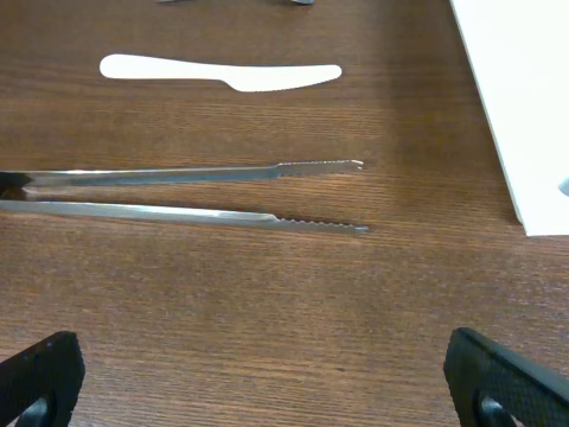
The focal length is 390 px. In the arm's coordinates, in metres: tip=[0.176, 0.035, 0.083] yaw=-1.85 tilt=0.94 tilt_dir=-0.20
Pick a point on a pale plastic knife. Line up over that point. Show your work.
Pale plastic knife: at (250, 78)
Spot straight below the gripper: (284, 380)
Error right in the image ≈ -0.022 m
Error up in the image ≈ 0.192 m
Image right, in the arm's axes = (cos(yaw), sin(yaw)) = (cos(-1.85), sin(-1.85)) = (-0.276, -0.961)
Image up, in the arm's axes = (-sin(yaw), cos(yaw)) = (0.961, -0.276)
Move = error right × image right + error up × image up = -0.022 × (-0.276, -0.961) + 0.192 × (0.961, -0.276) = (0.191, -0.032) m
Target = tip + move = (0.176, 0.035) + (0.191, -0.032) = (0.367, 0.003) m
Distance to move = √(0.191² + (-0.032)²) = 0.194 m
Lined up already (within 0.02 m)? 0.194 ≥ 0.02, so no
